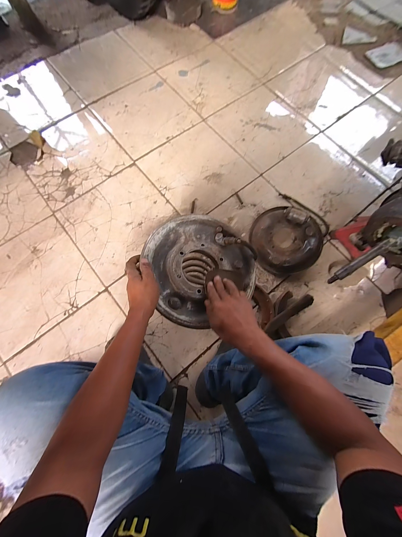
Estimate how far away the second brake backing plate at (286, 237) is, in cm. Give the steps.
Opposite edges: (248, 239), (323, 239)
Physical span ≈ 29.8 cm
Span in the image = 323 − 248 = 75 px
Focal length ≈ 210 px
Distance from the camera = focal length × physical span ÷ span in the image = 210 × 29.8 ÷ 75 = 83.4 cm
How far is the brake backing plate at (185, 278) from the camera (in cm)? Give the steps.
Opposite edges: (193, 213), (194, 329)
Physical span ≈ 27.5 cm
Span in the image = √((194 − 193)² + (329 − 213)²) = 116 px
Distance from the camera = focal length × physical span ÷ span in the image = 210 × 27.5 ÷ 116 = 49.8 cm
